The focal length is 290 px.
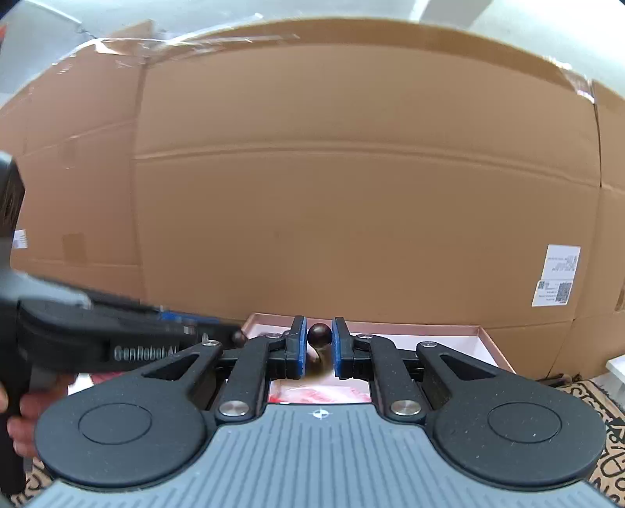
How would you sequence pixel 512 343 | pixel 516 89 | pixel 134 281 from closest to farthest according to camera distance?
pixel 516 89 → pixel 512 343 → pixel 134 281

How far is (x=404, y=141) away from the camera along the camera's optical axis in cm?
29.9

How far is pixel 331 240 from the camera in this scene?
0.34 meters

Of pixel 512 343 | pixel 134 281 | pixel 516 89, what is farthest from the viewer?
pixel 134 281

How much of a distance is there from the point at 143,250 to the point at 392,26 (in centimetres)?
45.1

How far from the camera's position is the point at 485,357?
1.014ft

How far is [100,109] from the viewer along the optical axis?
1.038 feet

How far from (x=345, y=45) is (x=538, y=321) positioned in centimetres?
46.0

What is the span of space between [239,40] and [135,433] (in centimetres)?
39.9

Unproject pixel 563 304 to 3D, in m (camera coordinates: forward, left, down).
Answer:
(0.329, -0.372, 0.079)

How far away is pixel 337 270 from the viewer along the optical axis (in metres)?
0.34

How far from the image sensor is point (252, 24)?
28.2cm

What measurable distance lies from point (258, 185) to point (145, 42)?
30.8cm

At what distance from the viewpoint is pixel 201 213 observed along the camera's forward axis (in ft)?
1.12

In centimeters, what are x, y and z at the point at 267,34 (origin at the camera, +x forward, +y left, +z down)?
(28.3, 6.6, -27.1)

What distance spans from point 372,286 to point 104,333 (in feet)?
0.98

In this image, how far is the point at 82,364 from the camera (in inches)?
2.89

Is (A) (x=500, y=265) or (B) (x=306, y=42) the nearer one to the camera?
(B) (x=306, y=42)

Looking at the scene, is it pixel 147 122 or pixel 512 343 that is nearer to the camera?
pixel 147 122

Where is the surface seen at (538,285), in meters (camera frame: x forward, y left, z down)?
(0.325, -0.304, 0.045)

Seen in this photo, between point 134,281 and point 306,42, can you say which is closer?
point 306,42

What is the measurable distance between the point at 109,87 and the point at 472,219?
0.55 metres

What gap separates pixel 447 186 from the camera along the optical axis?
30.6 centimetres
